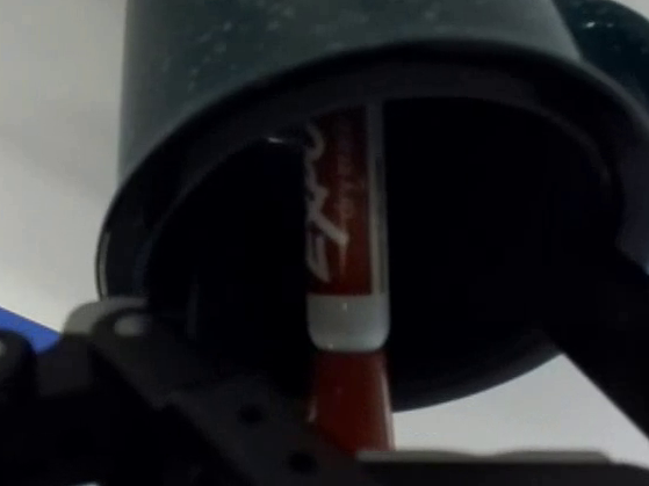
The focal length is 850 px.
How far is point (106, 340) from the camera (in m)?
0.117
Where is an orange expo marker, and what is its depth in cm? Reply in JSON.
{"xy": [348, 274], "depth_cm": 15.3}
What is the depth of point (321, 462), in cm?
8.6
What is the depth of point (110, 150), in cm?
25.3
